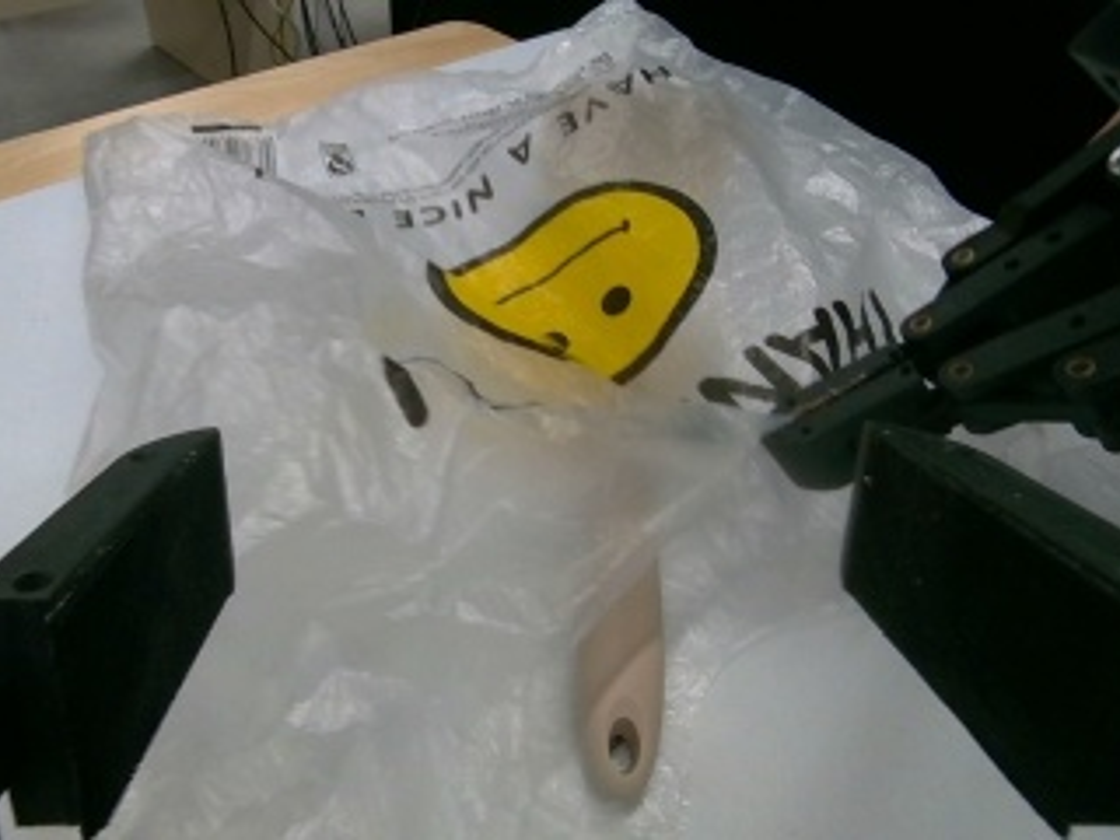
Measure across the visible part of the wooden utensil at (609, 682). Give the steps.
Real size ≈ 2.4 cm
Edges: (575, 682), (663, 682)
Apparent size = 663 - 575 = 88 px
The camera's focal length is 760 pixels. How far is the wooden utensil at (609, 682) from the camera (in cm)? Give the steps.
Distance from the camera = focal length · real size / apparent size = 760 · 2.4 / 88 = 20.7 cm
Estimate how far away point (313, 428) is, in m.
0.264
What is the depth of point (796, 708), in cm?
21.1
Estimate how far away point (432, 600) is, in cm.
22.4
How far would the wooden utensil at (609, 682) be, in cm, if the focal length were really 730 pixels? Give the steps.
Distance from the camera = focal length · real size / apparent size = 730 · 2.4 / 88 = 19.9 cm
